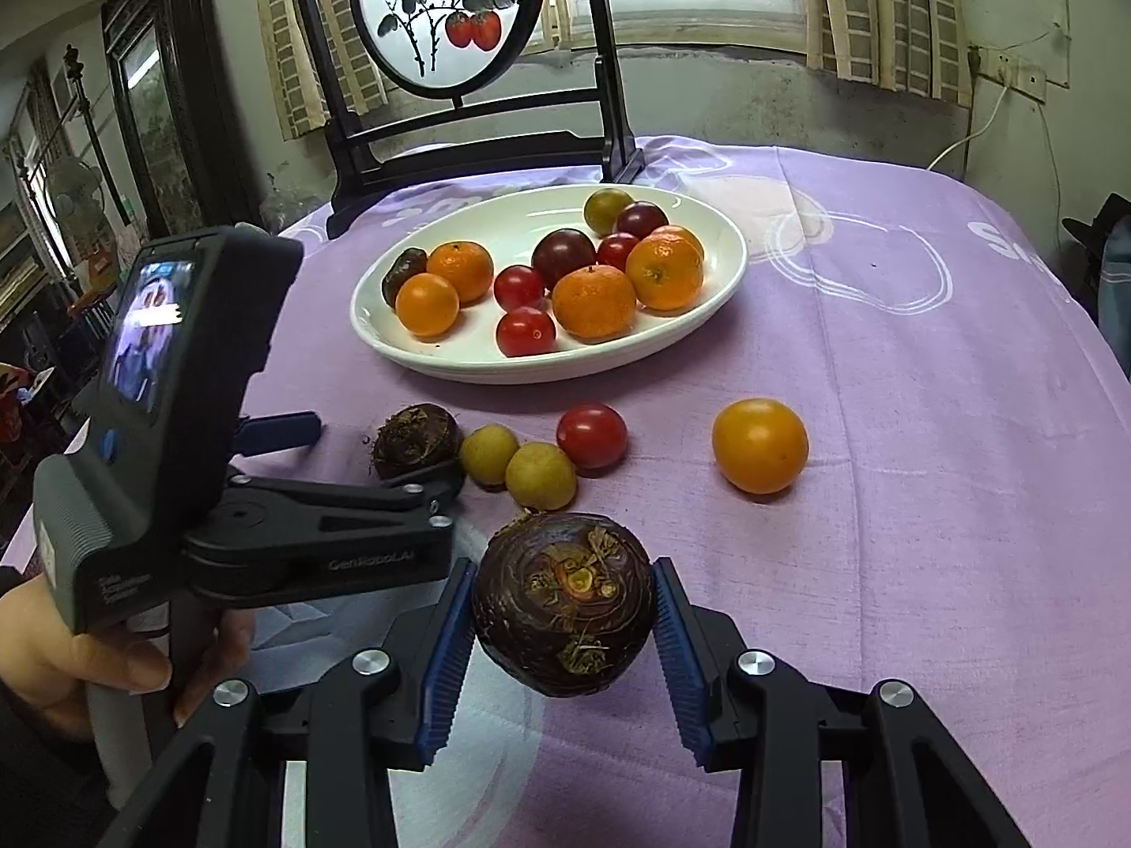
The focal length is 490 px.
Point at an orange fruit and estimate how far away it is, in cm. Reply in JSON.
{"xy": [758, 446], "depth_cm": 17.3}
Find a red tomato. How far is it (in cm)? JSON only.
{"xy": [592, 436], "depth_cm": 19.7}
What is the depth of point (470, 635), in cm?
11.0
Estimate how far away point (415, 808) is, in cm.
12.3
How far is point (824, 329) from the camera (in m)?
0.246
